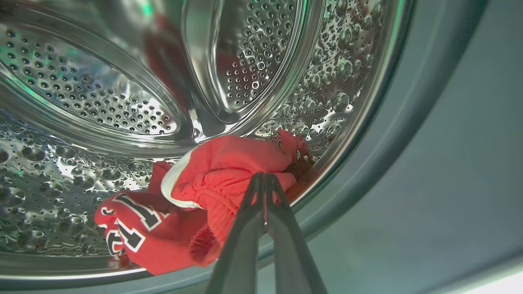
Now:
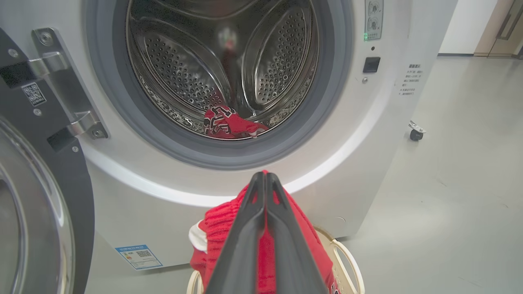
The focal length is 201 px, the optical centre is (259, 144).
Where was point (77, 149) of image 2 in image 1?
out of view
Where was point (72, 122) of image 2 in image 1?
out of view
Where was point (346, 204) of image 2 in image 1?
out of view
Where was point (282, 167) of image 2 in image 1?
out of view
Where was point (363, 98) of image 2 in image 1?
out of view
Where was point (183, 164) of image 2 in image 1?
out of view
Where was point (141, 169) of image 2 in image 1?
out of view
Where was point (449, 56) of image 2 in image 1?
out of view
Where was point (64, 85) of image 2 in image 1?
out of view
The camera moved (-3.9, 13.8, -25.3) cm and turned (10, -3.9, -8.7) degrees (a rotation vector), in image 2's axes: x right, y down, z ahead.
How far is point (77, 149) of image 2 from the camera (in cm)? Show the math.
Same point in image 1: out of view, so can't triangulate
Depth ≈ 22.6 cm
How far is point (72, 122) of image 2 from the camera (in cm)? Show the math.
Same point in image 1: out of view, so can't triangulate
Depth ≈ 22.3 cm
